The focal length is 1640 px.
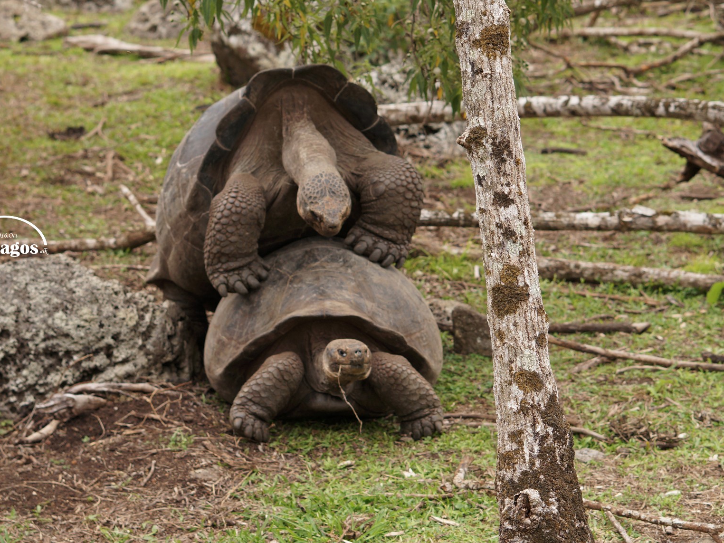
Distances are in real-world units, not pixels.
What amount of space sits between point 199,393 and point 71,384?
734 millimetres

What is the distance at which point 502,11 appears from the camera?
4.39m

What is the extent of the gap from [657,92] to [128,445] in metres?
12.7

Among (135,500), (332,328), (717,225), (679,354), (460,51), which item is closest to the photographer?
(460,51)

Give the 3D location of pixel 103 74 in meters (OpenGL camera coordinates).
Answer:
(-3.10, 2.36, -19.77)

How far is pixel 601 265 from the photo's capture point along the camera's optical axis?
35.6 ft

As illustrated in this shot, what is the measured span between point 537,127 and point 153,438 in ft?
38.1

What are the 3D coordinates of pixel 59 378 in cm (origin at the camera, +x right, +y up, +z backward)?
(-136, -48, -739)

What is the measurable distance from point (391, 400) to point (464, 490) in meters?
1.16

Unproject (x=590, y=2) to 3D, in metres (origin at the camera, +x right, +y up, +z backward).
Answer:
(2.43, 2.86, -17.46)

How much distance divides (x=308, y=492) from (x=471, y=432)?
127cm

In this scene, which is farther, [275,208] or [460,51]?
[275,208]

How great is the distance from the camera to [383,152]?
817 centimetres

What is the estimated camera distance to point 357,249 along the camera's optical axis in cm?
764

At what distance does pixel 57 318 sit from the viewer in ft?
24.6

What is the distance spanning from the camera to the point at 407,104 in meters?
12.1

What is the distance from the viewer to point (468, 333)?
893 centimetres

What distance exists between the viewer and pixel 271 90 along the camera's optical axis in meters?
7.81

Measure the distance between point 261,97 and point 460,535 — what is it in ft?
10.2

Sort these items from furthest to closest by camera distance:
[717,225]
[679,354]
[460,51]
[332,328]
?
[717,225]
[679,354]
[332,328]
[460,51]

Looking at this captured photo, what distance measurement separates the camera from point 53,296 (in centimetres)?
762

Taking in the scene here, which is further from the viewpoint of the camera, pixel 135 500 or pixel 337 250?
pixel 337 250

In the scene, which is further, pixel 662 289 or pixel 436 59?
pixel 662 289
